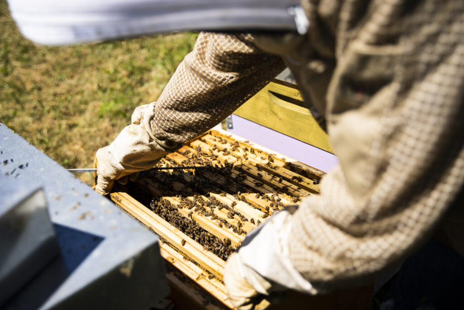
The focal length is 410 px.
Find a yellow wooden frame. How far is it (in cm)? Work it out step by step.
Position in the image: (284, 114)
Endpoints: (253, 95), (331, 147)
Apparent size = sqrt((331 - 253)^2 + (147 - 95)^2) = 94 px
Physical size ≈ 24.9 cm
Depth = focal length * physical size / apparent size = 410 * 24.9 / 94 = 108.6 cm
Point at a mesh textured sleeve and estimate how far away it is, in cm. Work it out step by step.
Position in the image: (211, 85)
Endpoints: (152, 135), (257, 48)
Apparent size = sqrt((257 - 152)^2 + (135 - 48)^2) = 136 px
Physical size ≈ 25.8 cm
Depth = focal length * physical size / apparent size = 410 * 25.8 / 136 = 77.8 cm
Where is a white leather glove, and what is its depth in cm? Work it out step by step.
Position in the image: (128, 152)
Endpoints: (97, 192), (154, 102)
Apparent size = sqrt((154 - 97)^2 + (192 - 102)^2) = 107 px
Physical size ≈ 23.7 cm
Depth = focal length * physical size / apparent size = 410 * 23.7 / 107 = 90.8 cm
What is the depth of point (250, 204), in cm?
97.1
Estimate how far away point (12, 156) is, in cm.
68.2
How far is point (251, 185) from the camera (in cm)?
104.0
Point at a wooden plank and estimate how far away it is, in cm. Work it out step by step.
Position in the image: (277, 172)
Endpoints: (203, 138), (319, 189)
Apparent size = sqrt((319 - 203)^2 + (189 - 138)^2) = 127 px
Physical size ≈ 32.3 cm
Depth = focal length * physical size / apparent size = 410 * 32.3 / 127 = 104.3 cm
